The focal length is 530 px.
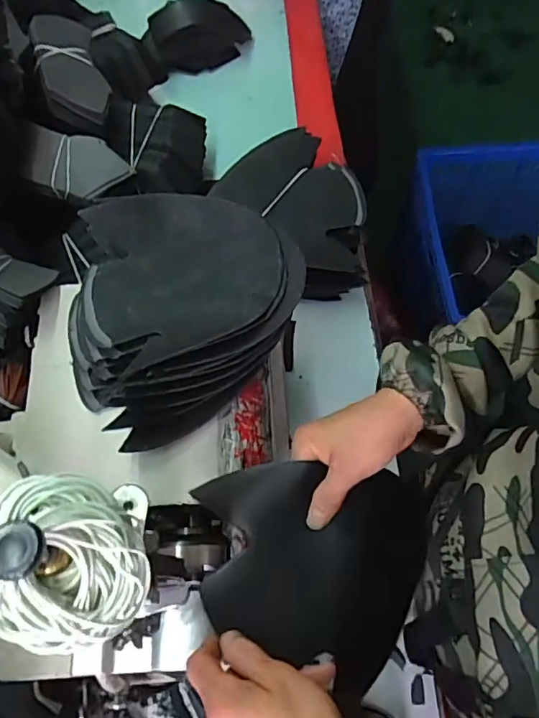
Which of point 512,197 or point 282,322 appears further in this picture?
point 512,197

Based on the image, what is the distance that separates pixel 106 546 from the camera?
231 millimetres

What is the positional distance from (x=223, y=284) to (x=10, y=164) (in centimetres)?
28.7

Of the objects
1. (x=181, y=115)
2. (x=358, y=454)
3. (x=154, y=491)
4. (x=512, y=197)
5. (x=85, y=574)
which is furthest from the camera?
(x=512, y=197)

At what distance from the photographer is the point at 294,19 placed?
0.934m

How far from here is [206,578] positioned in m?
0.397

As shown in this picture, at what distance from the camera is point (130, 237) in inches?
19.22

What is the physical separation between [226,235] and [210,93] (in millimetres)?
439

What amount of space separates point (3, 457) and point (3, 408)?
0.232 meters

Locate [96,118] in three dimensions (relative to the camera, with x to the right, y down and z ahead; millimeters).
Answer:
(-207, -288, 633)

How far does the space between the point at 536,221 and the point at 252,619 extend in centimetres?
137.9

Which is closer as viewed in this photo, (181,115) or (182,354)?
(182,354)

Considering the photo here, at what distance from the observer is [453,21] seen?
6.403 feet

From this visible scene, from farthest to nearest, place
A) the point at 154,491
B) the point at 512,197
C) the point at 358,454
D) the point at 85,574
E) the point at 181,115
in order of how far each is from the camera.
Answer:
the point at 512,197
the point at 181,115
the point at 154,491
the point at 358,454
the point at 85,574

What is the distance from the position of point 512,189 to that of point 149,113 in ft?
3.302

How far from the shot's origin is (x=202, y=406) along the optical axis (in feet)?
1.463

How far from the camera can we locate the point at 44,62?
0.615 metres

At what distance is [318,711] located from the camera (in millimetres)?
309

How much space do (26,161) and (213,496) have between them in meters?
0.435

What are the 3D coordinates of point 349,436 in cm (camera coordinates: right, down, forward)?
(5.9, 5.7, 39.1)

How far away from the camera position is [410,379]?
1.264 ft

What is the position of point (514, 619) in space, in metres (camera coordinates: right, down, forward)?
(0.137, 0.146, 0.295)

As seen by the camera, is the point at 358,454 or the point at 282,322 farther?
the point at 282,322
